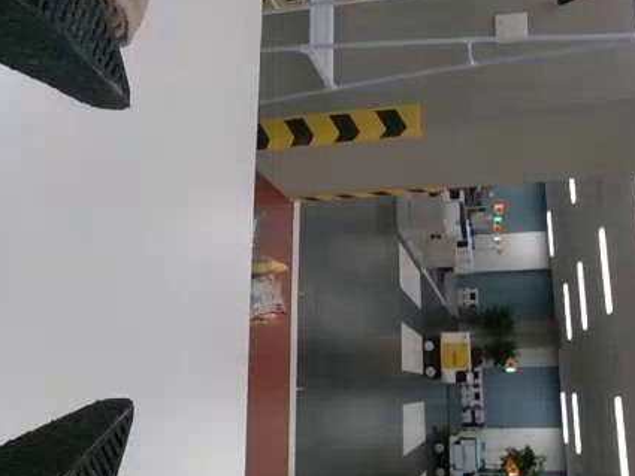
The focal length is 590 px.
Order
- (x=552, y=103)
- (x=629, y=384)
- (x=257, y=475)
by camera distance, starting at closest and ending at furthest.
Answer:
(x=552, y=103)
(x=257, y=475)
(x=629, y=384)

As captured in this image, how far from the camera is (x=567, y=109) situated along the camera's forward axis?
6.880 feet

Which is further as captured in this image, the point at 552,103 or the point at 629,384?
the point at 629,384

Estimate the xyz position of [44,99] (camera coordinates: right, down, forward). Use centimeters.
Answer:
(-14.9, -7.6, 33.5)

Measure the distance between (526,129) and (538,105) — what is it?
160mm

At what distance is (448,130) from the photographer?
2294mm

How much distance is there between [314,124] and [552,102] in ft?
3.000

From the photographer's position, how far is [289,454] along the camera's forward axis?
3044mm

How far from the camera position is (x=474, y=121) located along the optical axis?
7.275 feet

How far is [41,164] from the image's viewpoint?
0.329 metres

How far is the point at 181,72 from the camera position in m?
0.480

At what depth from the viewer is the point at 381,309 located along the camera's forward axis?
5591mm

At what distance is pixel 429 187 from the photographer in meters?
2.938

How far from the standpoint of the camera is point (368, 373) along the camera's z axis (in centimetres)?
488.9

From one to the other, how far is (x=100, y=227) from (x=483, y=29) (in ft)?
7.201

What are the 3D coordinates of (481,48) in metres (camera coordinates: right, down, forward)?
(0.635, -0.734, 2.240)

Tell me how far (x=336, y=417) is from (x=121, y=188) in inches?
146.30

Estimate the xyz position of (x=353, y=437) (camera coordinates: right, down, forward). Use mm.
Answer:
(265, 1466, 4252)

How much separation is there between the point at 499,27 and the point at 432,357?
7.120 meters

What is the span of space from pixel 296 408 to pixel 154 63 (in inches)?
114.70

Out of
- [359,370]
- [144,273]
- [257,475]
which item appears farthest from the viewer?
[359,370]

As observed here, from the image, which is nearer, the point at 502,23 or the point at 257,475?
the point at 502,23

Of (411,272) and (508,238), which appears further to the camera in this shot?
(508,238)
